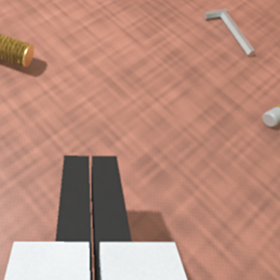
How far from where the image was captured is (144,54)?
25.6cm

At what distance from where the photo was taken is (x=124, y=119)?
0.736 feet

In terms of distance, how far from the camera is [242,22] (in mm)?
295

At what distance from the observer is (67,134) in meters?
0.209

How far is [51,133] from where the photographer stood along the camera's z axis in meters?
0.207

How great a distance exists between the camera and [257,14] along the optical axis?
0.998 feet

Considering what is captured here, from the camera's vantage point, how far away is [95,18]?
264 mm

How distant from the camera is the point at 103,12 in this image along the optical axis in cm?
27.0
